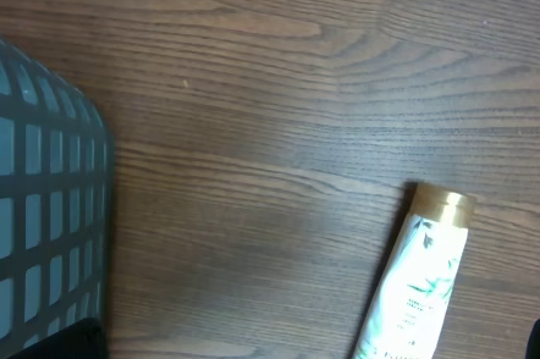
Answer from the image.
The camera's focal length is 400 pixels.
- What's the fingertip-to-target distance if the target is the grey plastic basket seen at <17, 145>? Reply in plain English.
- The distance separating the grey plastic basket seen at <17, 145> from the fingertips is 17 centimetres.
